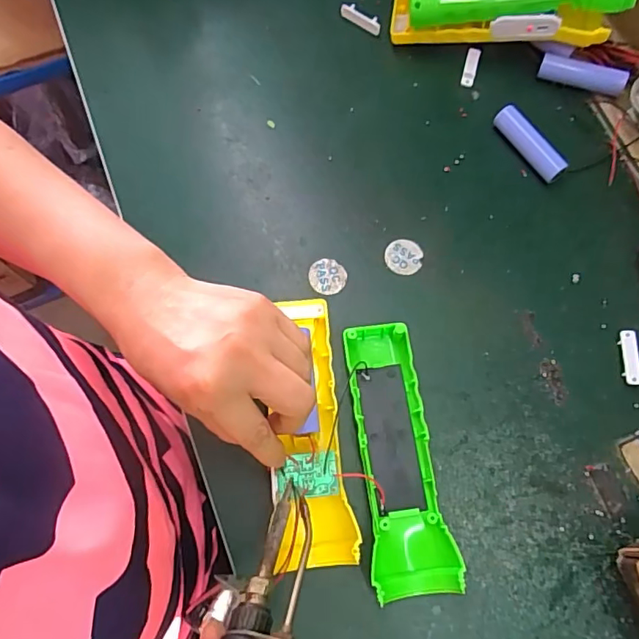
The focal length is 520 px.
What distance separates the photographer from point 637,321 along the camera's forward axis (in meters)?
0.350

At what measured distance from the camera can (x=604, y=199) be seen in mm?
385

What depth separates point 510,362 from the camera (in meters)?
0.346

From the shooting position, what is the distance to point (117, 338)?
0.858ft

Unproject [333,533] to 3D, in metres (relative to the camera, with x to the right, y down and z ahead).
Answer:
(0.008, 0.128, 0.305)

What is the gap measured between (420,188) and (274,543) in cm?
26.6

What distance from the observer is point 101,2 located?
0.441m

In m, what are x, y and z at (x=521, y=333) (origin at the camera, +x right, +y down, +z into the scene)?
(0.140, 0.010, 0.352)

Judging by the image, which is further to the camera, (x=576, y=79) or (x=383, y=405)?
(x=576, y=79)

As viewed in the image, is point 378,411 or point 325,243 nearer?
point 378,411

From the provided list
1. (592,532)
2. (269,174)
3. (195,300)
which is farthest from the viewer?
(269,174)

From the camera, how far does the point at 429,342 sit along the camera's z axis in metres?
0.349

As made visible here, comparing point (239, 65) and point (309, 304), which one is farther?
point (239, 65)

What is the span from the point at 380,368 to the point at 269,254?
0.373ft

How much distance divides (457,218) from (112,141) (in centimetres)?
26.4

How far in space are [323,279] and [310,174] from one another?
0.086 meters

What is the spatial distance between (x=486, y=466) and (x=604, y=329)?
129mm

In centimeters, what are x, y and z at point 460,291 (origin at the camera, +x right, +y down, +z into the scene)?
(10.0, -2.0, 36.1)

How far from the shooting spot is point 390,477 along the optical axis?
0.322m

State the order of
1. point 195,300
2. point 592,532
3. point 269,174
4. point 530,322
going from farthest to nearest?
point 269,174 → point 530,322 → point 592,532 → point 195,300

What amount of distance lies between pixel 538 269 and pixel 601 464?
0.138 metres

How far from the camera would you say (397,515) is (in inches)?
12.06

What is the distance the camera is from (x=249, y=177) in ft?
1.280
